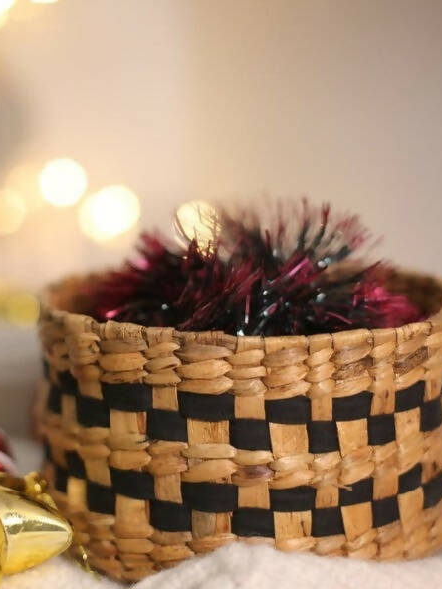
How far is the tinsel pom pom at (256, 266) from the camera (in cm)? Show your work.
Endpoints: (88, 313), (409, 300)
Real span ~ 24.4 cm
Span in the image = sqrt((409 - 88)**2 + (313 - 300)**2) = 321 px
Focal length ~ 750 px
Depth = focal length * real span / span in the image = 750 * 24.4 / 321 = 57.0 cm
